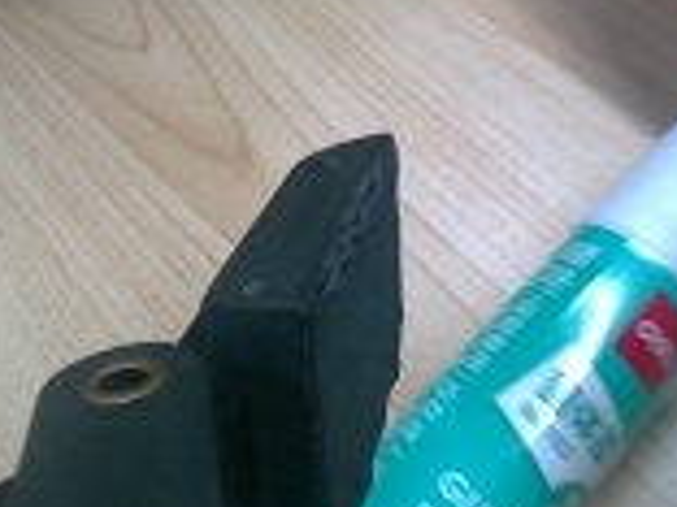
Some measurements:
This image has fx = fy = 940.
the spot at [379, 249] vs the glue stick at [561, 392] farther - the glue stick at [561, 392]
the spot at [167, 93] to the glue stick at [561, 392] straight line - 10.9cm
camera-to-spot at [136, 23] distance - 20.6cm
the spot at [358, 262] depth estimate - 8.4cm
proximity winner the spot at [193, 357] vs the spot at [71, 218] - the spot at [193, 357]
depth of the spot at [353, 19] - 19.2cm
the spot at [167, 93] camera distance - 19.4cm
the spot at [136, 23] → the spot at [358, 262] length - 13.8cm
